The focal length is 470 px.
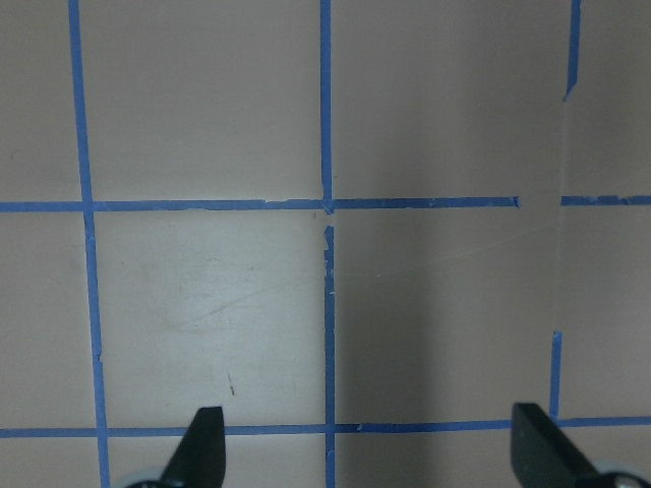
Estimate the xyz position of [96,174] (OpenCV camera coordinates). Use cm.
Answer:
(-22.8, -7.0, 46.4)

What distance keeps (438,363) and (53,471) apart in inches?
16.77

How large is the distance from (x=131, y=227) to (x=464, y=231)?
1.097ft

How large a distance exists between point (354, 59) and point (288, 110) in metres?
0.080

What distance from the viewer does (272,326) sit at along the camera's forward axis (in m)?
0.487

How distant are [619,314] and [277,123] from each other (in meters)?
0.405

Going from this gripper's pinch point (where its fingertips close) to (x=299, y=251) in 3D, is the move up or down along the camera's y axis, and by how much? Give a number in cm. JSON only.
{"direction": "up", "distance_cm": 5.2}

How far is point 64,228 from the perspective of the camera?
18.48 inches

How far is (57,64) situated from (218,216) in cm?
20.8

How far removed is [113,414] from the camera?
49.5cm

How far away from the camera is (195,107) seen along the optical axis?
18.02 inches

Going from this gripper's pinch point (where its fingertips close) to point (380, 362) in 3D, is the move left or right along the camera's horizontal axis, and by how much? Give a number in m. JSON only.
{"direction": "right", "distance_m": 0.043}

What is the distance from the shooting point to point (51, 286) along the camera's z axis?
1.562 feet

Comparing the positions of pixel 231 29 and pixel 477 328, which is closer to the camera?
pixel 231 29

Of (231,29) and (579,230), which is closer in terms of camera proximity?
(231,29)

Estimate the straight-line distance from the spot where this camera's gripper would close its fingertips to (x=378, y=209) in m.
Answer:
0.330

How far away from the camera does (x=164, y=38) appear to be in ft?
1.473

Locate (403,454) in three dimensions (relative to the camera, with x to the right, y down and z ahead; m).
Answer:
(0.081, 0.225, 0.508)

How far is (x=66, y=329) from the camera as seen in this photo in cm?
48.2

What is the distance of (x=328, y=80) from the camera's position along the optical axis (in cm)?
45.8

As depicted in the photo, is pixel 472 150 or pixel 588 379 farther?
pixel 588 379

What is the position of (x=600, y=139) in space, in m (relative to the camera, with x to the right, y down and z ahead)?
(0.272, -0.106, 0.470)

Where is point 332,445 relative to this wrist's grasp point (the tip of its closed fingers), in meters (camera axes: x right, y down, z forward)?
(-0.008, 0.157, 0.344)

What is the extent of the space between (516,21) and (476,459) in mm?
451

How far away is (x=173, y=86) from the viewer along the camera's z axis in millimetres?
455
